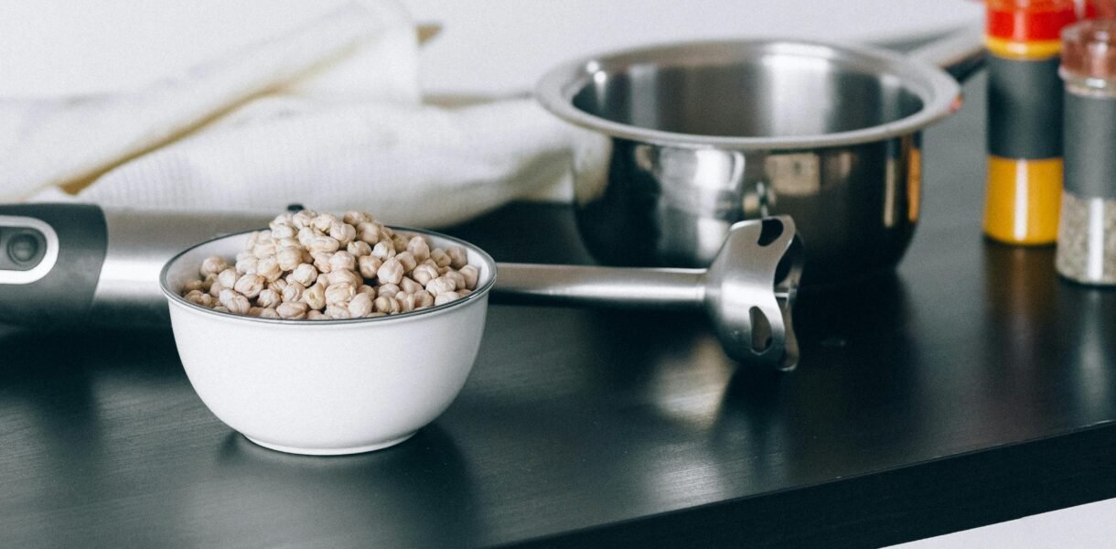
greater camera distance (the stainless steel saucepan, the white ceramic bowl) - The stainless steel saucepan.
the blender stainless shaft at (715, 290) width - 5 centimetres.
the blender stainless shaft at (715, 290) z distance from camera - 82 centimetres.
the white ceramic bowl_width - 11 centimetres.
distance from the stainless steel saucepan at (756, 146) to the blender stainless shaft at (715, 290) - 7 centimetres.
